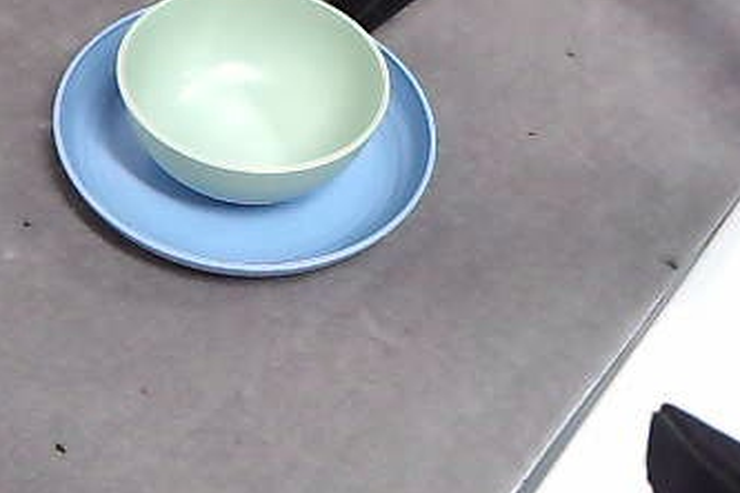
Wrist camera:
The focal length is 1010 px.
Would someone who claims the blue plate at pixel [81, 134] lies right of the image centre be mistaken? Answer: yes
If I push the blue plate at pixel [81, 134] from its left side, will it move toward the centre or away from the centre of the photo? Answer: toward the centre
